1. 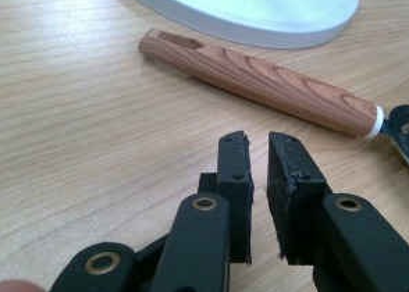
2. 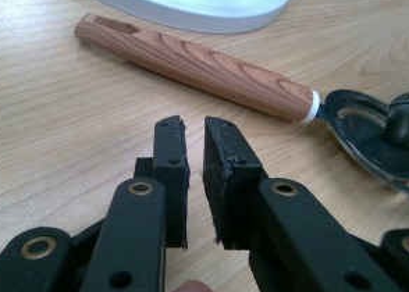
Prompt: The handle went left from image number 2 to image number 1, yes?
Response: no

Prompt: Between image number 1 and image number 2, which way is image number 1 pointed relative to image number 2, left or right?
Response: left

